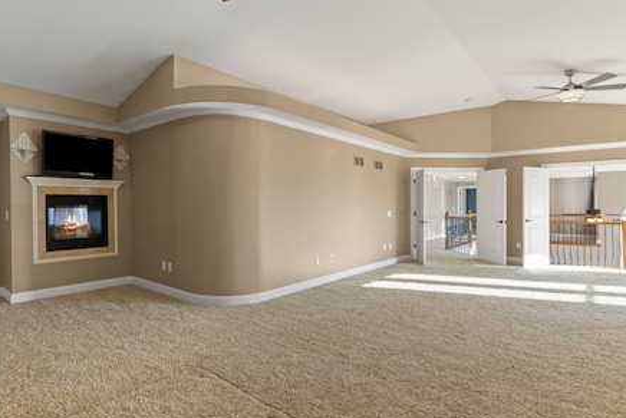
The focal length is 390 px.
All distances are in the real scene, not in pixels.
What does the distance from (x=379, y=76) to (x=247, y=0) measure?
3.08 m

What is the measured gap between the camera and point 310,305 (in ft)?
16.3

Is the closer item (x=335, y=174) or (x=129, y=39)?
(x=129, y=39)

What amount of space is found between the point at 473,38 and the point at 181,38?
3.76 metres

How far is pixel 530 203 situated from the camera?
8.73m

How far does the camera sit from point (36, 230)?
480cm

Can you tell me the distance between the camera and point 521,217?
348 inches

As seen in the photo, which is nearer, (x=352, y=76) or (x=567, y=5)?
(x=567, y=5)

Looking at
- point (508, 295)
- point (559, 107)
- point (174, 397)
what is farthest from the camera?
point (559, 107)

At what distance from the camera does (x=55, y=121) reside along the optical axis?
197 inches

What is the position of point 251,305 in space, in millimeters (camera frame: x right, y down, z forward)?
(-798, 1211, 4854)

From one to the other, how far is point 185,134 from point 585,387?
182 inches

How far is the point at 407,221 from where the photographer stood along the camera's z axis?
9.13m

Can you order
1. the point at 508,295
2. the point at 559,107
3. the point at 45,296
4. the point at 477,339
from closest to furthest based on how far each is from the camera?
the point at 477,339, the point at 45,296, the point at 508,295, the point at 559,107

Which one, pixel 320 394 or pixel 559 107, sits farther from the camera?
pixel 559 107

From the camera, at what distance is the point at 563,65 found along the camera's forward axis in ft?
19.6

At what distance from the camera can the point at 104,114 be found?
5321 millimetres

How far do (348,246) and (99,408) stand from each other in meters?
5.07

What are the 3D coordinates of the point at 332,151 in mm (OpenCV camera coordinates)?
(273, -953, 6501)

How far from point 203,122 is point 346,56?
7.68ft

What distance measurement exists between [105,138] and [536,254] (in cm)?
852

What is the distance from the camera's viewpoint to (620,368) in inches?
135

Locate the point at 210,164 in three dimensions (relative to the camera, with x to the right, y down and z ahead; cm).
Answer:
(-132, -57, 478)
